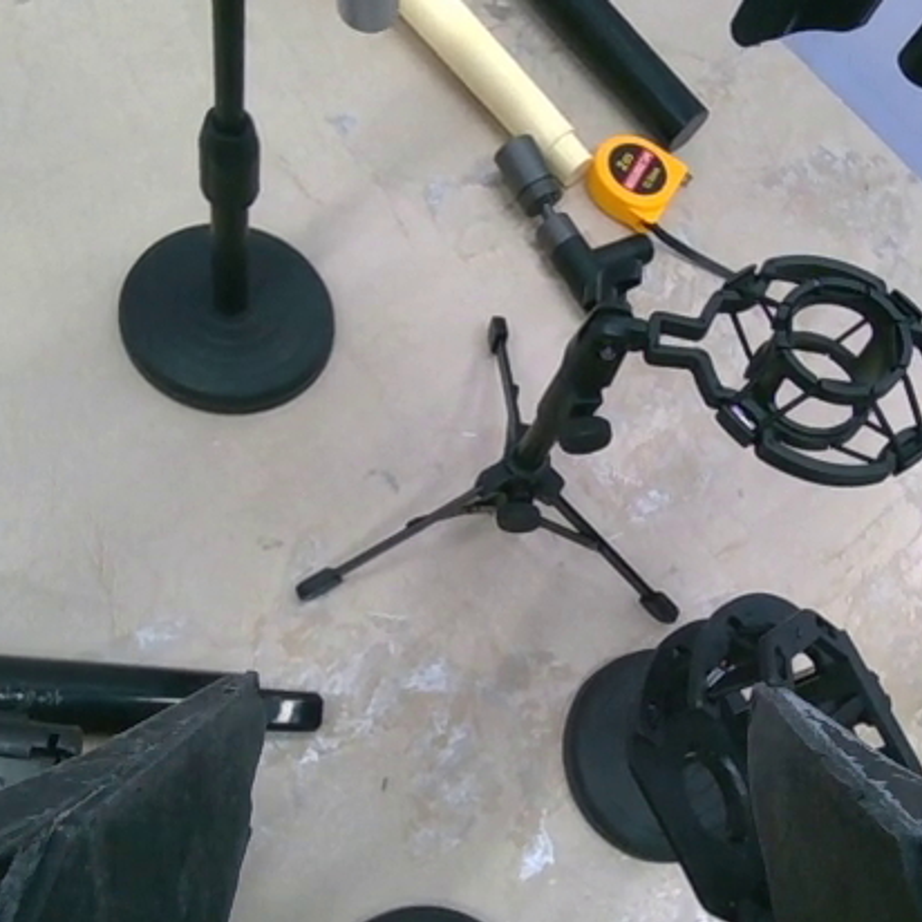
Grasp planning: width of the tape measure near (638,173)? 55 mm.
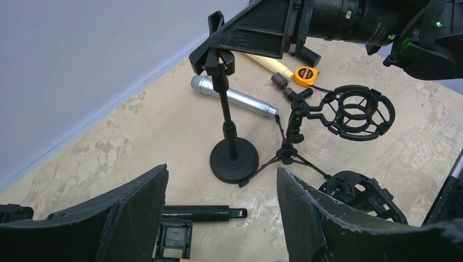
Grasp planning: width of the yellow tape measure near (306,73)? 58 mm.
